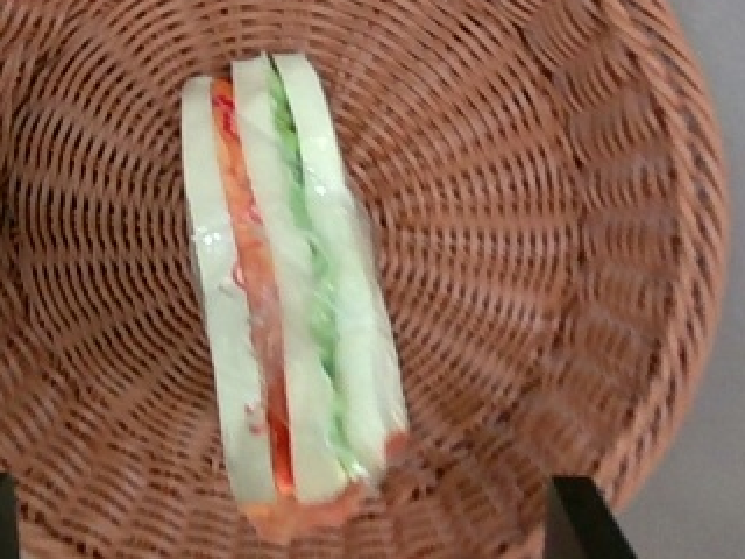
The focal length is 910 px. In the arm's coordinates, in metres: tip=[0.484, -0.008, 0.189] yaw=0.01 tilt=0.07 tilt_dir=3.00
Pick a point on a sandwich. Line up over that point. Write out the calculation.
Sandwich: at (287, 294)
Spot straight below the gripper: (331, 339)
Offset right in the image ≈ -0.014 m
Offset up in the image ≈ 0.010 m
Image right, in the arm's axes = (cos(yaw), sin(yaw)) = (cos(0.01), sin(0.01)) = (1.000, 0.010)
Image up, in the arm's axes = (-sin(yaw), cos(yaw)) = (-0.010, 1.000)
Move = offset right × image right + offset up × image up = -0.014 × (1.000, 0.010) + 0.010 × (-0.010, 1.000) = (-0.014, 0.010) m
Target = tip + move = (0.484, -0.008) + (-0.014, 0.010) = (0.470, 0.002) m
Distance to move = √((-0.014)² + 0.010²) = 0.017 m
Lined up before moving (within 0.02 m)? 0.017 < 0.02, so yes
